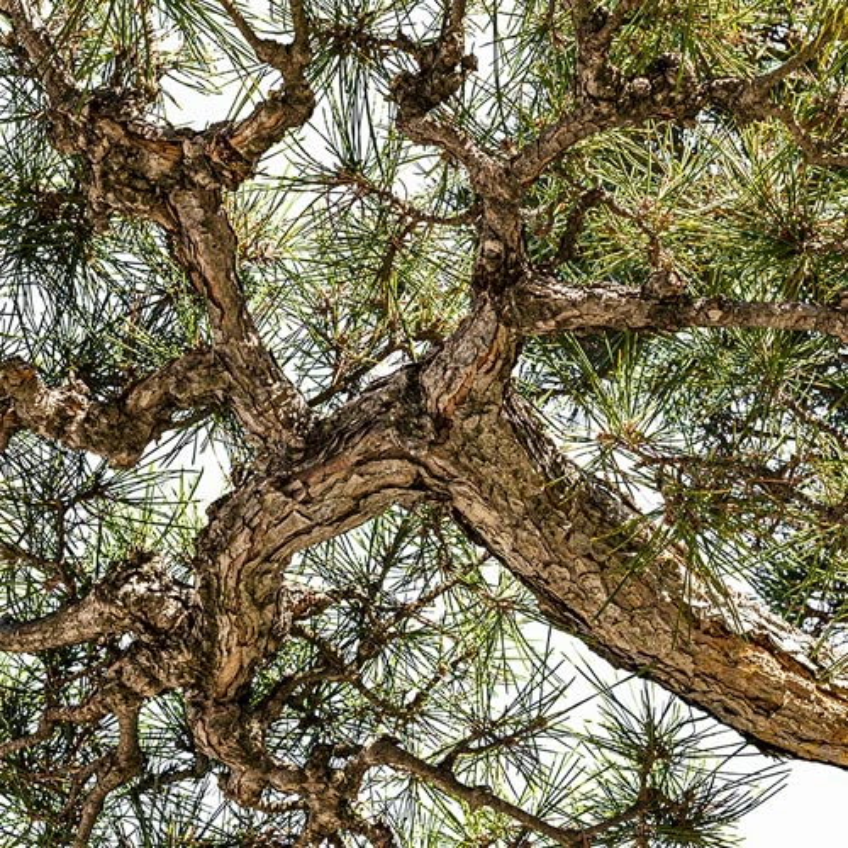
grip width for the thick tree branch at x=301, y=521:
0.12 meters
